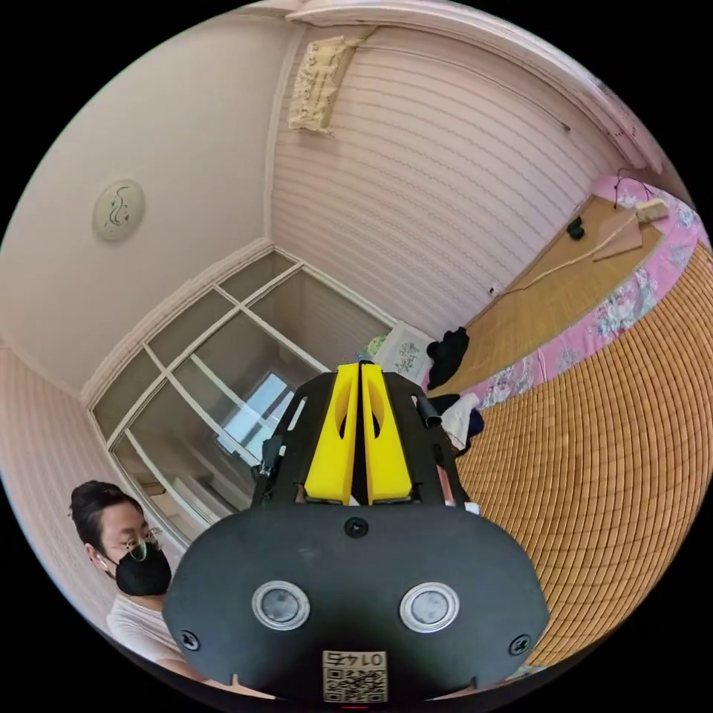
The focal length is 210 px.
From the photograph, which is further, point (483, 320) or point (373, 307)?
point (373, 307)

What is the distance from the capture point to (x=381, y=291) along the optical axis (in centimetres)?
206.0

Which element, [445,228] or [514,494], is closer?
[514,494]

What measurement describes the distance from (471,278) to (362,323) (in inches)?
47.88

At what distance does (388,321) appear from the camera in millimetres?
2231

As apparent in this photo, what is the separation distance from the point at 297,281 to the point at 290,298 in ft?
0.96

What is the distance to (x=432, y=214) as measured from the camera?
1.30m

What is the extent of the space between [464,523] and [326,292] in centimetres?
246.9

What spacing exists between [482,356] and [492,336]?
0.576ft

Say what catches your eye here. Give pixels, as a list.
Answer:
- bamboo mat [616, 446]
- person [138, 564]

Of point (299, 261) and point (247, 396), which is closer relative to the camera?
point (247, 396)

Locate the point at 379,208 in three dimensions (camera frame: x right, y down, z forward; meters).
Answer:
(0.174, -1.294, 1.447)

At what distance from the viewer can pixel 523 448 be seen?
1.871 feet

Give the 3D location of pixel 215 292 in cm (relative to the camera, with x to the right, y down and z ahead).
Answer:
(-148.3, -73.9, 178.3)

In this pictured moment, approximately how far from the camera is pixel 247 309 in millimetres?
1845

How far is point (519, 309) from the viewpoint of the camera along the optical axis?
42.65 inches

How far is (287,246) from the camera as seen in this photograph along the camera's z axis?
7.151 feet

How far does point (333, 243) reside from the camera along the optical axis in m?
1.90
